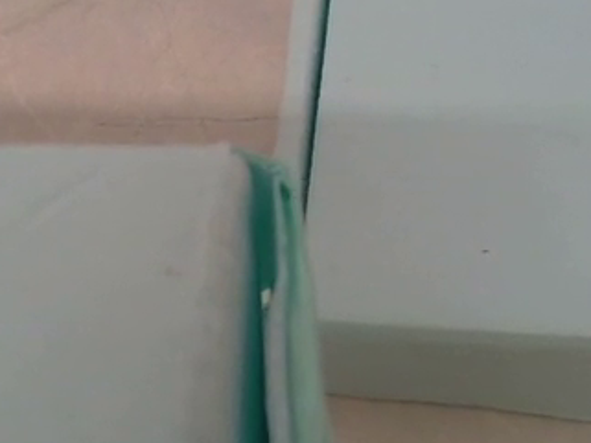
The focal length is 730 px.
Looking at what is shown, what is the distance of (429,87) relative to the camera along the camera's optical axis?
14.4cm

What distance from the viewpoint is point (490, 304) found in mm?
122

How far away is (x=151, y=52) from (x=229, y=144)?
4.2 cm

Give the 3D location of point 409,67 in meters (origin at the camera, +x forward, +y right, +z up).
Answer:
(0.147, 0.022, 0.030)

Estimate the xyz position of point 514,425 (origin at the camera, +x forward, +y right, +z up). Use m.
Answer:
(0.151, 0.046, -0.043)

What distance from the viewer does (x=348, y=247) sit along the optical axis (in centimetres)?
13.0

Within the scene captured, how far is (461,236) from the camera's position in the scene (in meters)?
0.128

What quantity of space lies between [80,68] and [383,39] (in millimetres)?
102

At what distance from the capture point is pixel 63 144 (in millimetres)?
201

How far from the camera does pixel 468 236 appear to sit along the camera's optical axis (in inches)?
5.04

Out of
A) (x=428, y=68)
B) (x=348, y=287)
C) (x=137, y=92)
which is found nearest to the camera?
(x=348, y=287)

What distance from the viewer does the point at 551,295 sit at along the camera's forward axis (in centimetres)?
12.1

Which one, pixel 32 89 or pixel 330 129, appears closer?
pixel 330 129

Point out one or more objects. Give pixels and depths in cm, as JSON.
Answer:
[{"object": "smaller folded box", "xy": [577, 142], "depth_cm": 13.5}]

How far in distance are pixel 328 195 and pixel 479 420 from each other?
60 mm

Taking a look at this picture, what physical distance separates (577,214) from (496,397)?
0.042m

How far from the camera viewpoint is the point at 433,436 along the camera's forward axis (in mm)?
151

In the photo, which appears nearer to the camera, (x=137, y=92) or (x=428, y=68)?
(x=428, y=68)
